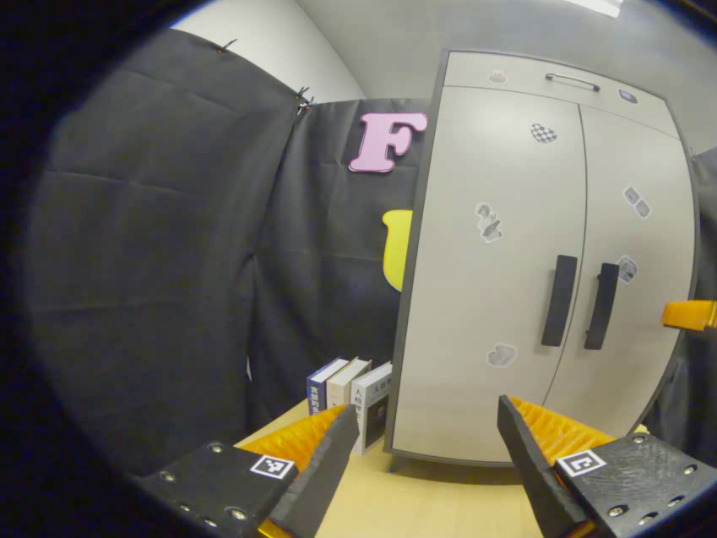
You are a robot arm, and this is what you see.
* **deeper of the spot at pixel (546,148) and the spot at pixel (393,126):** The spot at pixel (393,126).
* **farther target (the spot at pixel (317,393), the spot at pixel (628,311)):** The spot at pixel (317,393).
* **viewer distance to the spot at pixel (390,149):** 41.6 in.
